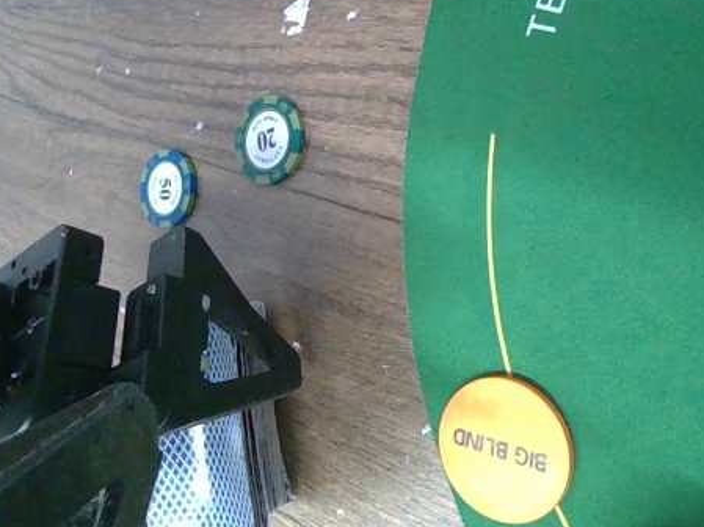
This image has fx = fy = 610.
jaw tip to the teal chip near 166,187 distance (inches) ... 10.0
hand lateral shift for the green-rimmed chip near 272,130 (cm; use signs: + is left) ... 7.6
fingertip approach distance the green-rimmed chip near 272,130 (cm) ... 18.7
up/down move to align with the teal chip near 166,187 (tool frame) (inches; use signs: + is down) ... 2.0
